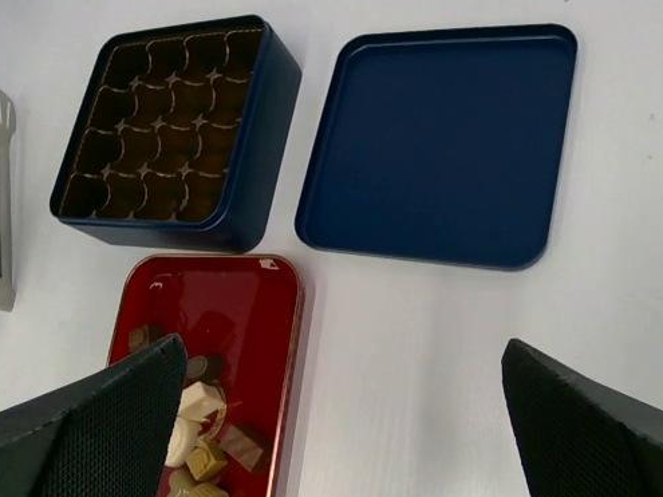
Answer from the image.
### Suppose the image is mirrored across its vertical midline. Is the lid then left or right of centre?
Left

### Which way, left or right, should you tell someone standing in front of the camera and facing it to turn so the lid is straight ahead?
Left

